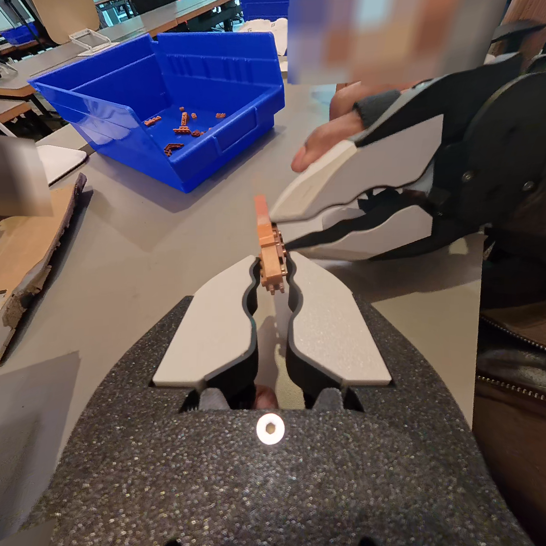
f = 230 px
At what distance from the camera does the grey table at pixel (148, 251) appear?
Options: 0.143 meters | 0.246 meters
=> 0.246 meters
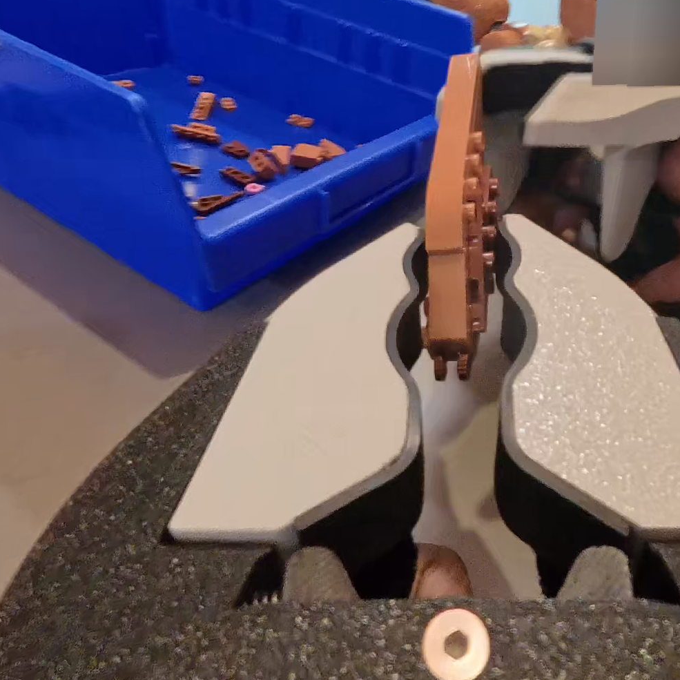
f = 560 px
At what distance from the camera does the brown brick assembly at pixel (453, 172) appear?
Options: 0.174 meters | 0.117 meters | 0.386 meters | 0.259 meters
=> 0.117 meters
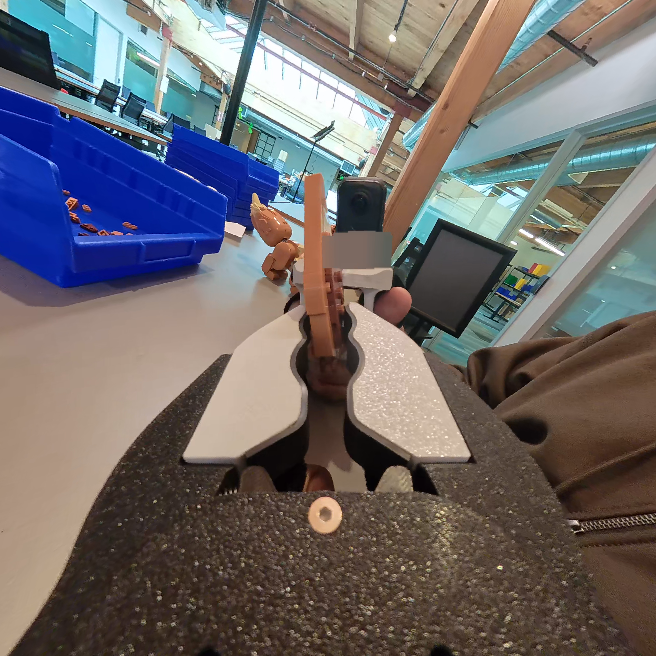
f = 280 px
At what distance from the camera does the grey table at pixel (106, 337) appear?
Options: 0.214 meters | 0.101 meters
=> 0.214 meters
